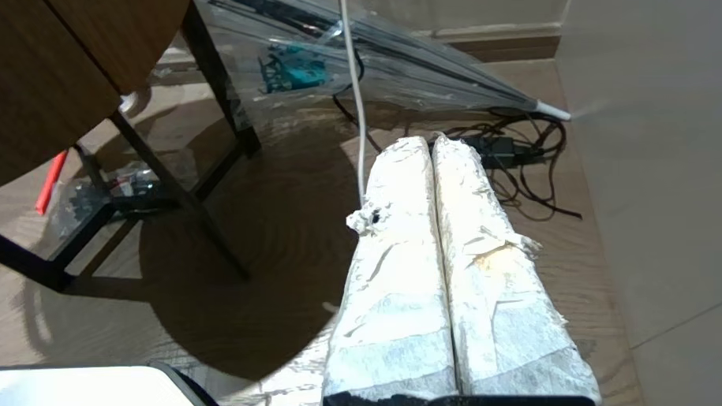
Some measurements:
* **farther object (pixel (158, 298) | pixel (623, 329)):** pixel (158, 298)
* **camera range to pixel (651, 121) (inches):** 20.6
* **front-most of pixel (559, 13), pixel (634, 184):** pixel (634, 184)
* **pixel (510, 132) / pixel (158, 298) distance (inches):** 24.8
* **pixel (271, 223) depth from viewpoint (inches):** 34.9
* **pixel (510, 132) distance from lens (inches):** 32.0
